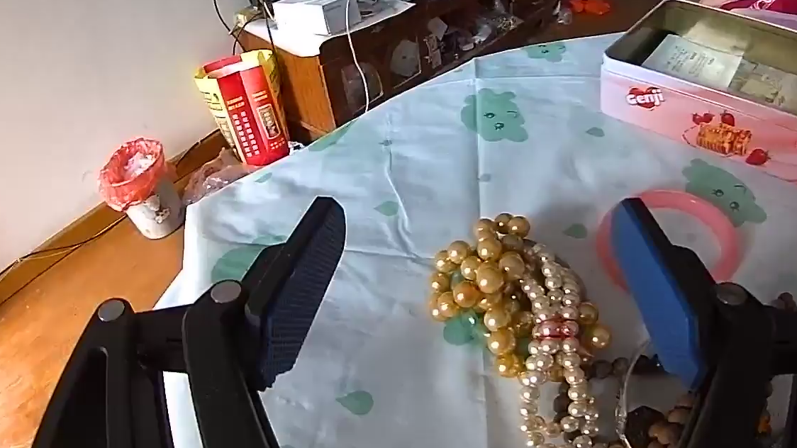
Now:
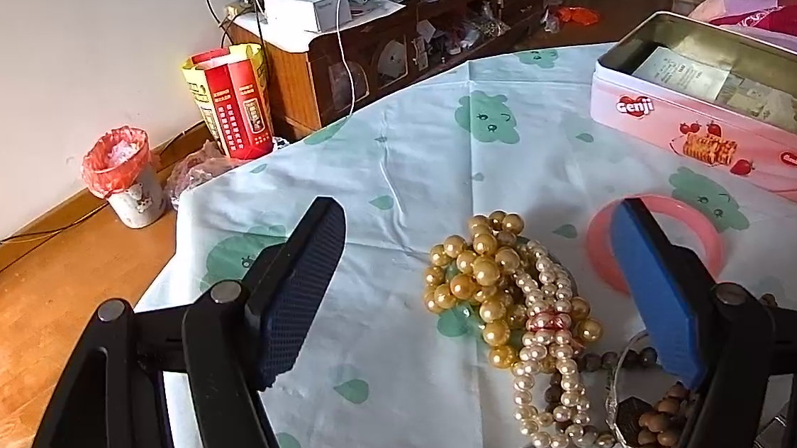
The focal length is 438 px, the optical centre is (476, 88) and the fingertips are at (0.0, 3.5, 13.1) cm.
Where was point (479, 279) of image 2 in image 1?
[482, 287]
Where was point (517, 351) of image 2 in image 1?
[523, 360]
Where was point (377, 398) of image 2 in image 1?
[381, 409]
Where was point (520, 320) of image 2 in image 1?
[526, 328]
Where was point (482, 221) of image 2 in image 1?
[487, 225]
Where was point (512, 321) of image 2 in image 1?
[518, 328]
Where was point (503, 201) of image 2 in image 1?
[510, 202]
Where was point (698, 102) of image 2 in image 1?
[709, 91]
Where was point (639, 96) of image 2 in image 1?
[649, 86]
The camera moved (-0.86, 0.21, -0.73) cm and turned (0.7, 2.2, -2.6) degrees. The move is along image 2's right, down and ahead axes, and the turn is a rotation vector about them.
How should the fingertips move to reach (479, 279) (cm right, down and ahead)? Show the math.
Same point in image 1: (482, 287)
Lens distortion: small
With the camera's turn undone = (482, 287) rotated by (-0.7, -2.2, 2.6) degrees = (456, 293)
Shift in x = 456 − 479 = -23 px
Pixels from centre = 456 − 476 = -20 px
Depth = (focal length × move right − pixels from centre × move ahead) ÷ shift = (438 × (-0.86) − (-20) × (-0.73)) ÷ (-23) = (-376.68 − 14.6) ÷ (-23) = -391.28 ÷ (-23) = 17.0 cm
Right of the camera ≈ 0.1 cm
Down from the camera ≈ 8.0 cm
From the fingertips = (right, down, depth) − fingertips = (0.1, 8.0, 17.0) − (0.0, 3.5, 13.1) = (0.1, 4.5, 3.9) cm
Is that point where the fingertips would close? no
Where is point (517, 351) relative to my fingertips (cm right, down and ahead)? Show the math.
Same point in image 1: (523, 360)
Lens distortion: noticeable, but triangulation still works here
With the camera's turn undone = (523, 360) rotated by (-0.7, -2.2, 2.6) degrees = (494, 368)
Shift in x = 494 − 517 = -23 px
Pixels from centre = 494 − 476 = 18 px
Depth = (focal length × move right − pixels from centre × move ahead) ÷ shift = (438 × (-0.86) − 18 × (-0.73)) ÷ (-23) = (-376.68 − (-13.14)) ÷ (-23) = -363.54 ÷ (-23) = 15.8 cm
Right of the camera ≈ 1.7 cm
Down from the camera ≈ 11.0 cm
From the fingertips = (right, down, depth) − fingertips = (1.7, 11.0, 15.8) − (0.0, 3.5, 13.1) = (1.7, 7.5, 2.7) cm
Is that point where the fingertips would close? no
